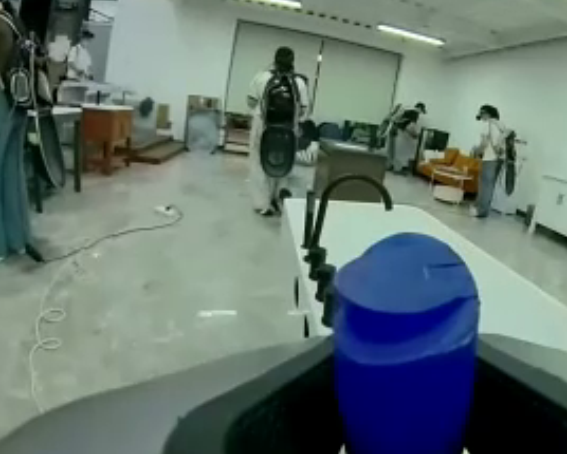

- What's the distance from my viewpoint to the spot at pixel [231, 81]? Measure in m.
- about 5.38m
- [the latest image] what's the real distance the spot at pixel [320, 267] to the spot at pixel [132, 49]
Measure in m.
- about 6.30m
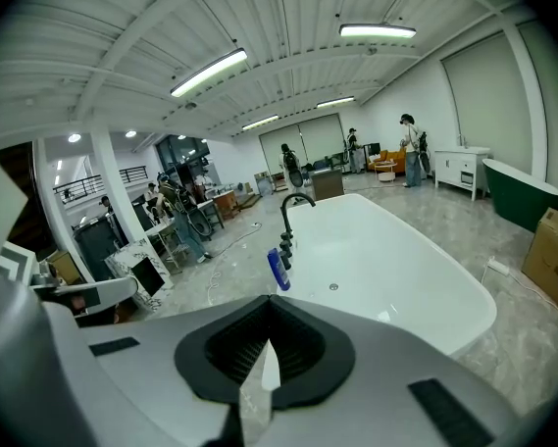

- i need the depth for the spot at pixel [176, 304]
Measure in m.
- about 1.36m
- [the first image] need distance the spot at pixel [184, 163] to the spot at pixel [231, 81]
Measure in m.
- about 1.70m
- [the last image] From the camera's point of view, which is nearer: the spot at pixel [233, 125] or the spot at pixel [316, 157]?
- the spot at pixel [233, 125]
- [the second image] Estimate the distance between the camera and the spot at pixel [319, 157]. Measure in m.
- about 5.44m
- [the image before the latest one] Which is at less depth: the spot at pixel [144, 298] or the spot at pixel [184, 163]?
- the spot at pixel [144, 298]
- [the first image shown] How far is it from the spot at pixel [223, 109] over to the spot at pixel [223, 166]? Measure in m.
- about 1.30m
